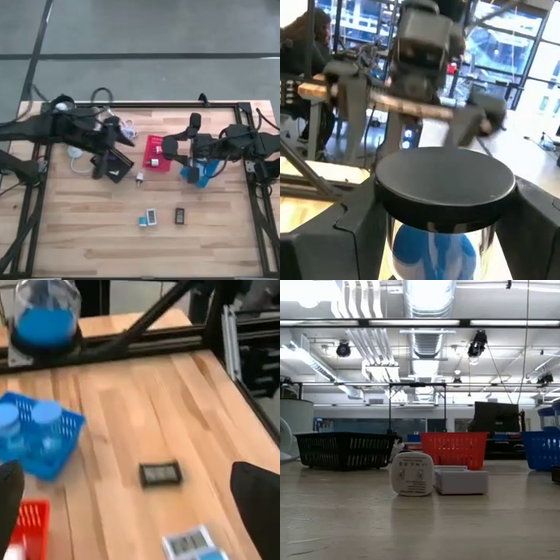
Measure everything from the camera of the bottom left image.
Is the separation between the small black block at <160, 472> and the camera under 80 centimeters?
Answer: yes
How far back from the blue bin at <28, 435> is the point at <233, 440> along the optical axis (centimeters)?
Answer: Close to 9.1 centimeters.
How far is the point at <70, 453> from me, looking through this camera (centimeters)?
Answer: Its depth is about 57.1 centimeters.
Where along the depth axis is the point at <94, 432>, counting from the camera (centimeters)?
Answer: It's 64.8 centimeters away.
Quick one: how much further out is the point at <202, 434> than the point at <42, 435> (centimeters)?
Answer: Close to 10.0 centimeters.
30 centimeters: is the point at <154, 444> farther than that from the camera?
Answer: yes
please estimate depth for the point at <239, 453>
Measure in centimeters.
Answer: Depth: 63.8 centimeters.
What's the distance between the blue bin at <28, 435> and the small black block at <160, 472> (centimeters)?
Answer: Roughly 25.2 centimeters.
